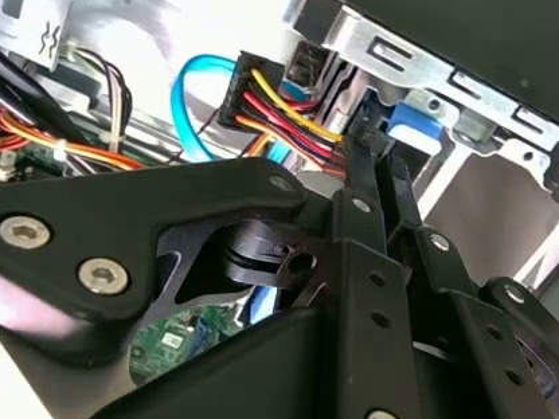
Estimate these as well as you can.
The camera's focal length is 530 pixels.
1. What's the distance from my viewpoint to the surface at <102, 161>, in cm? No need to be exact. Answer in a sentence.
The image puts the surface at <102, 161> at a depth of 26 cm.
2. Any idea how far the surface at <165, 82> is from the blue bracket at <411, 125>, in cm? No need to be exact. Answer in a sentence.
The segment joining the surface at <165, 82> and the blue bracket at <411, 125> has a length of 21 cm.
3. Quick one: depth of the blue bracket at <411, 125>, in cm? No need to be exact. Answer in a sentence.
The z-distance from the camera to the blue bracket at <411, 125> is 16 cm.
4. Which sits closer to the camera, the surface at <233, 102> or the surface at <237, 164>, in this frame? Answer in a sentence.
Of the surface at <233, 102> and the surface at <237, 164>, nearest the camera position is the surface at <237, 164>.
5. What's the straight distance from the surface at <102, 161> over to the surface at <548, 157>, in cm? No need to be exact. Answer in a sentence.
The distance of the surface at <102, 161> from the surface at <548, 157> is about 20 cm.
6. What depth does the camera see the surface at <548, 157> at, in cm? No need to be exact. Answer in a sentence.
The distance between the lens and the surface at <548, 157> is 16 cm.
